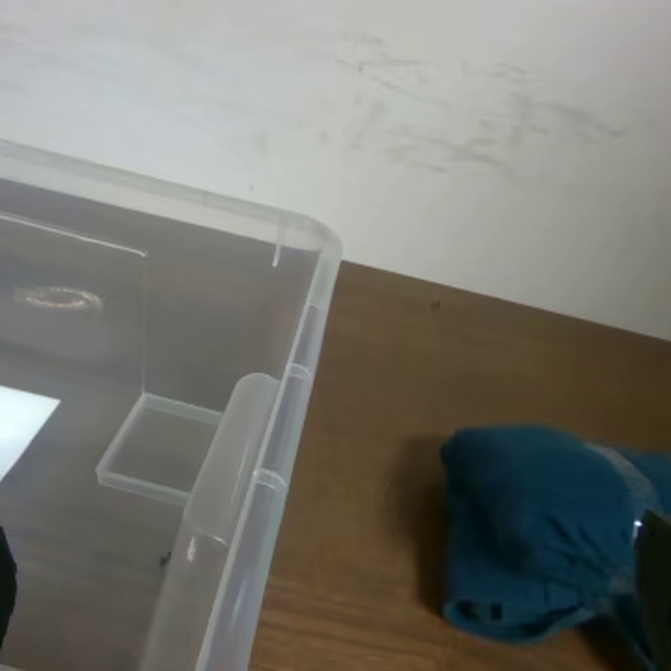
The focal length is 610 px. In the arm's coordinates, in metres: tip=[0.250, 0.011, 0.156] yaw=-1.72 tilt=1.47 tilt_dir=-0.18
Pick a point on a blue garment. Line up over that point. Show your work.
Blue garment: at (543, 506)
Where the gripper would land: below the image
Error right in the image: about 0.129 m
Error up in the image: about 0.125 m
Image right, in the arm's axes = (cos(yaw), sin(yaw)) = (cos(-1.72), sin(-1.72)) = (-0.149, -0.989)
Image up, in the arm's axes = (-sin(yaw), cos(yaw)) = (0.989, -0.149)
Move = error right * image right + error up * image up = 0.129 * (-0.149, -0.989) + 0.125 * (0.989, -0.149) = (0.104, -0.146) m
Target = tip + move = (0.250, 0.011) + (0.104, -0.146) = (0.354, -0.135) m
Distance to move = sqrt(0.104^2 + (-0.146)^2) = 0.179 m
Lined up before moving (within 0.02 m)? 0.179 >= 0.02, so no
